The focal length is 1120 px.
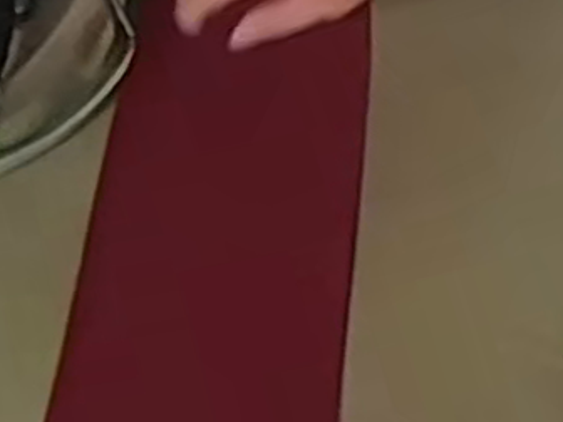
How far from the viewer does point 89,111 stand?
0.624m

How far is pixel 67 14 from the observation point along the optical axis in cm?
63.7

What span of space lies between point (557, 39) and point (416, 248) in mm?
153

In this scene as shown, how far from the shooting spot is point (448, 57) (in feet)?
2.191

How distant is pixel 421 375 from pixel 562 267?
103mm

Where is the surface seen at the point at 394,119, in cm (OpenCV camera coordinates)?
(6.7, -5.4, 66.2)

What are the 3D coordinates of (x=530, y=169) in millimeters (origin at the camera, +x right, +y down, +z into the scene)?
(145, -24, 651)

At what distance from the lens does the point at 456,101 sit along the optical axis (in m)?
0.664

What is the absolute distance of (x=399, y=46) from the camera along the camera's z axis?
2.188 feet

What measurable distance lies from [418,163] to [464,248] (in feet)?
0.189

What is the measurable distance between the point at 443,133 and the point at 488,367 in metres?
0.141

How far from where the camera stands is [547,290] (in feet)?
2.058

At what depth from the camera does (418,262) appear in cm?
64.0

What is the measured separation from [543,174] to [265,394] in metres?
0.204

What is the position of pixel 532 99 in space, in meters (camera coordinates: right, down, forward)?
(0.149, -0.066, 0.662)

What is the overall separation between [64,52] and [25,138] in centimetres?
5.4

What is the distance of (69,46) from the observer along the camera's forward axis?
63.7cm

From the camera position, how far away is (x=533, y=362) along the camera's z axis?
2.001 ft
